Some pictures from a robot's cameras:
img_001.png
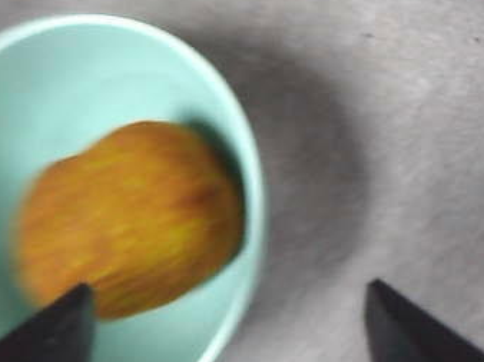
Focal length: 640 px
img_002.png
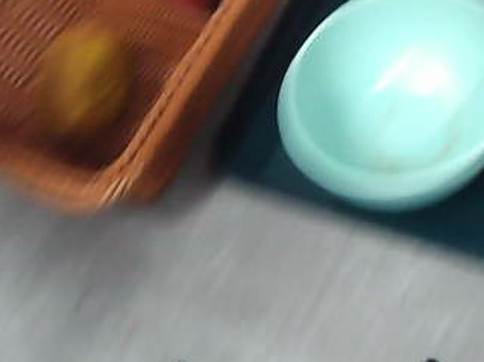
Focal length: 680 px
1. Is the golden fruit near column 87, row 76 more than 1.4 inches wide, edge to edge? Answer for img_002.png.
yes
